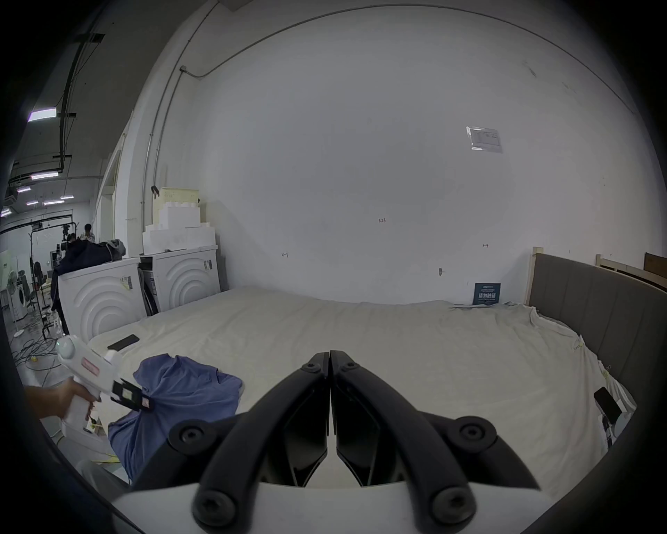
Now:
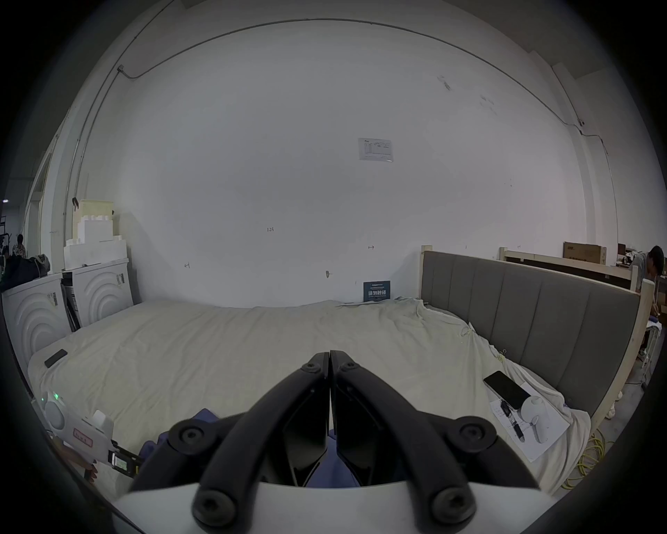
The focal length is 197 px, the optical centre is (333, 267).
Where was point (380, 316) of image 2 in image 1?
[498, 322]
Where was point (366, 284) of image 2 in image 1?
[477, 285]
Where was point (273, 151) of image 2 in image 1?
[379, 138]
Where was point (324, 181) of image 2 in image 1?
[437, 171]
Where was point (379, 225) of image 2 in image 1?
[494, 222]
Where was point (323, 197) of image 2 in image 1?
[438, 189]
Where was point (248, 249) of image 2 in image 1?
[357, 241]
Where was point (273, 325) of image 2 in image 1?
[389, 325]
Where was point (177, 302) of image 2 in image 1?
[271, 291]
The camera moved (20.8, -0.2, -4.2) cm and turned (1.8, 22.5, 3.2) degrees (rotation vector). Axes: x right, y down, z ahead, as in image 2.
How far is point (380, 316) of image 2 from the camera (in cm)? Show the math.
Match in image 1: (498, 322)
Lens distortion: too large to triangulate
Depth by eye ≈ 93.0 cm
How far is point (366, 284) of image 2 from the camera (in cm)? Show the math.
Match in image 1: (477, 285)
Lens distortion: too large to triangulate
Depth by eye ≈ 123.2 cm
